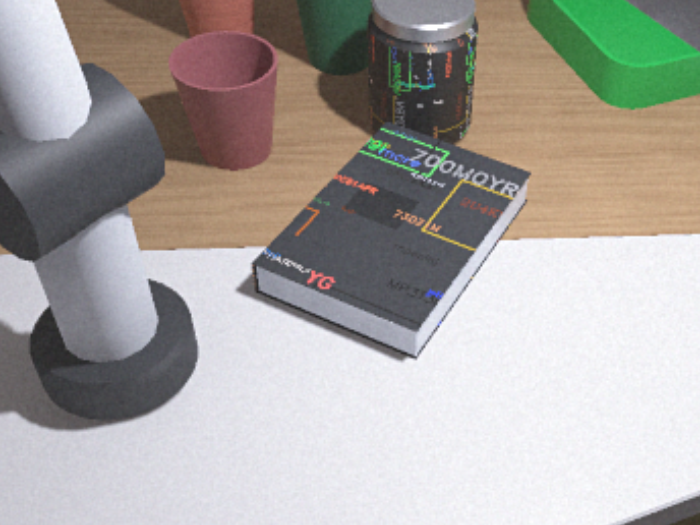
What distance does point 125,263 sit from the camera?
21.83 inches

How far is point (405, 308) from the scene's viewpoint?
0.624 metres

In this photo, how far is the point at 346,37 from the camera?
2.744ft

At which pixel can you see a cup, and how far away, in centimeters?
(228,112), 72.5 centimeters

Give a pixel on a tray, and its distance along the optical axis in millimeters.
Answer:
[619, 37], 904 millimeters

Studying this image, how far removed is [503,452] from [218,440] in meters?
0.175

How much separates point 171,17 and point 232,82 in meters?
0.190

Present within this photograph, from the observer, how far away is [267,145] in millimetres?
774

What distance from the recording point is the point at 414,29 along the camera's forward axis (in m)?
0.709

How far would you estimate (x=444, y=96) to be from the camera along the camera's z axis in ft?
2.452

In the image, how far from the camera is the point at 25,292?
0.686 metres

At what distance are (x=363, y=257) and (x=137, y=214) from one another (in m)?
0.188

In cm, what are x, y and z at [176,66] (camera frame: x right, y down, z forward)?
(-12.7, -14.6, 74.2)

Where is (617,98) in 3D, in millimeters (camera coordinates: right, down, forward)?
(237, -145, 822)

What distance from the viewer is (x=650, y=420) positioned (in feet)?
1.923
